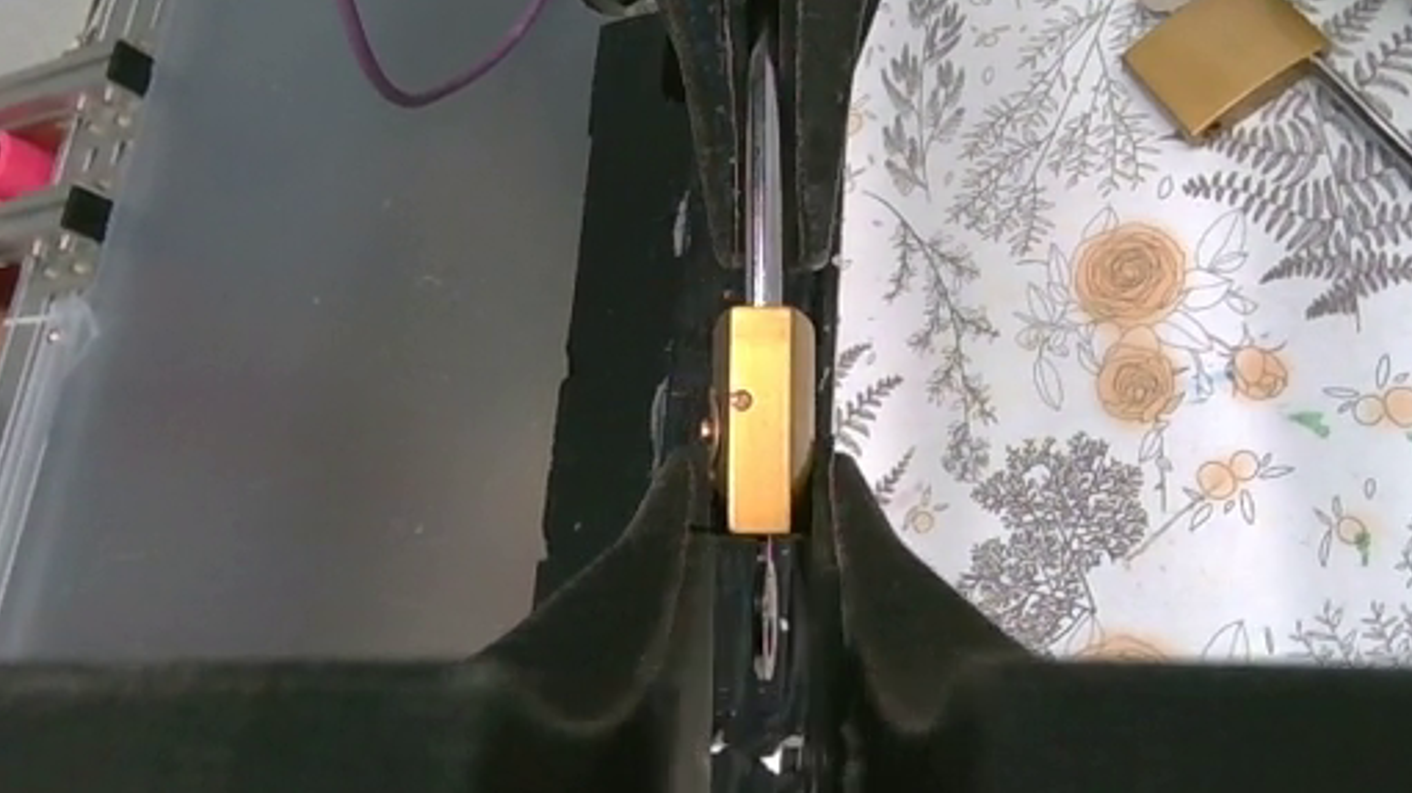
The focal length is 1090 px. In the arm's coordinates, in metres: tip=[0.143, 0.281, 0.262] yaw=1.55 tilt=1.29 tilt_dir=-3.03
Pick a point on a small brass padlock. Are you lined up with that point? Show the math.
Small brass padlock: at (758, 415)
Going straight down, the gripper lands at: (1091, 653)
Offset right in the picture: about 0.010 m (measured parallel to the ground, though from here the point appears left of the landing spot)
Offset up in the picture: about -0.001 m
Picture right, in the arm's axes = (cos(yaw), sin(yaw)) = (cos(1.55), sin(1.55)) = (0.021, 1.000)
Picture up, in the arm's axes = (-sin(yaw), cos(yaw)) = (-1.000, 0.021)
Move = offset right * picture right + offset up * picture up = 0.010 * (0.021, 1.000) + (-0.001) * (-1.000, 0.021) = (0.001, 0.010) m
Target = tip + move = (0.143, 0.281) + (0.001, 0.010) = (0.144, 0.291) m
Length of the move = sqrt(0.001^2 + 0.010^2) = 0.010 m
Lined up (within 0.02 m)? 0.010 < 0.02, so yes
